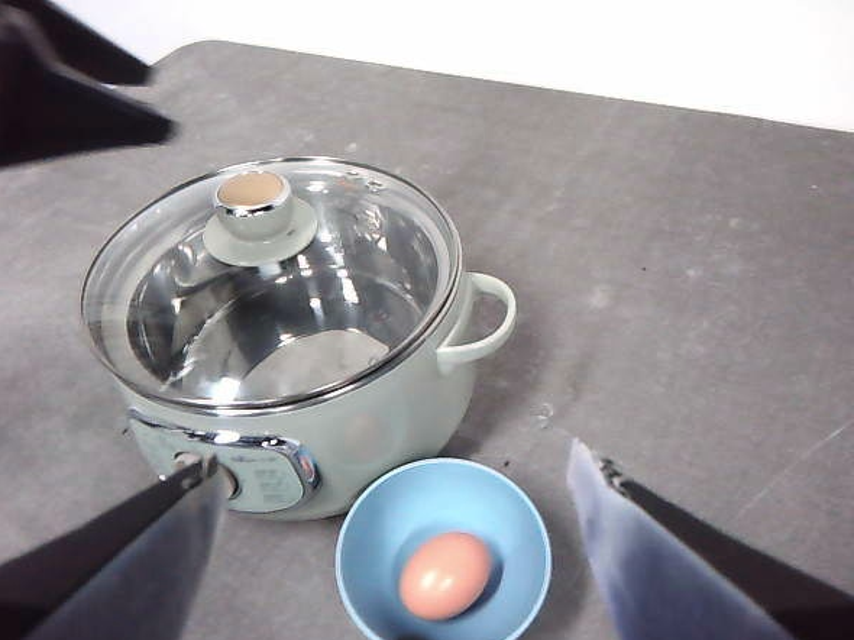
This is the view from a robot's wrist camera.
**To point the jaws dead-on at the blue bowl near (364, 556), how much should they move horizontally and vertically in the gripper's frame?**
left by 0.023 m, down by 0.189 m

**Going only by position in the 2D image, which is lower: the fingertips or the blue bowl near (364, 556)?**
the blue bowl near (364, 556)

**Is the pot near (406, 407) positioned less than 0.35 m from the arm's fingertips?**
yes

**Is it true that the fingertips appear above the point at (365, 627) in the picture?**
yes

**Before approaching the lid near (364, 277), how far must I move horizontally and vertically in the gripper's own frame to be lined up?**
left by 0.029 m, down by 0.060 m

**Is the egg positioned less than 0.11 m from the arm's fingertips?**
no

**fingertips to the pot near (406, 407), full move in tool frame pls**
right by 0.003 m, down by 0.100 m, forward by 0.228 m

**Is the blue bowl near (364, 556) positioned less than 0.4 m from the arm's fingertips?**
yes

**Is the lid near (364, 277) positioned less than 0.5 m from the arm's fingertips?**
yes

